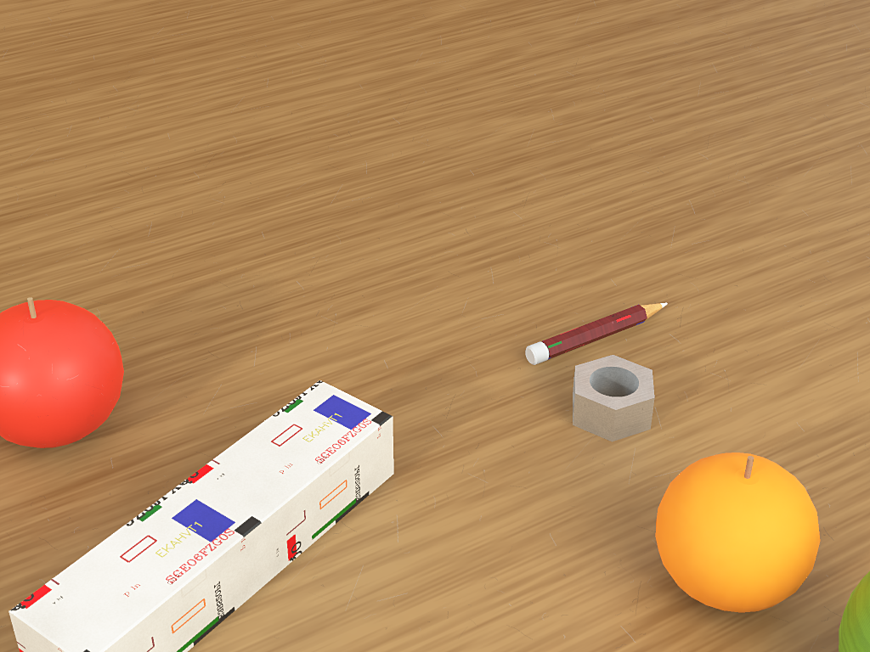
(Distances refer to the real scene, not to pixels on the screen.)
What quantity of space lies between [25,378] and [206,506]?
0.112m

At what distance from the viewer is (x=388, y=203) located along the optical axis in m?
0.826

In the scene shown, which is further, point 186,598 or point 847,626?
point 186,598

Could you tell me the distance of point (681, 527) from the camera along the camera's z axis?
52.7 cm

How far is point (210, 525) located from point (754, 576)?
221 mm

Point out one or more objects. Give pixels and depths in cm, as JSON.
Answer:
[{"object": "nut", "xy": [607, 409], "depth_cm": 63.0}]

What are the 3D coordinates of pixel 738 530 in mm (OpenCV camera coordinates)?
(120, 80, 515)

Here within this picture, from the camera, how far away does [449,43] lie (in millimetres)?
1027

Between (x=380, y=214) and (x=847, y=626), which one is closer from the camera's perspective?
(x=847, y=626)

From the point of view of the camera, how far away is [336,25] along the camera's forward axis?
1056 millimetres

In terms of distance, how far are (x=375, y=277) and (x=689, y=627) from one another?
298 mm

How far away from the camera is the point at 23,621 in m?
0.498

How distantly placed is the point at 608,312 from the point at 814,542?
23.0cm

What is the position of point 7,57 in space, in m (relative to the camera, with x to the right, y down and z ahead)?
(-0.328, -0.206, 1.003)

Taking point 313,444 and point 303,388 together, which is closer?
point 313,444

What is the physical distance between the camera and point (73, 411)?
603 mm

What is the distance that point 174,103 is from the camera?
0.940m

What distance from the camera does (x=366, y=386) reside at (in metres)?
0.674
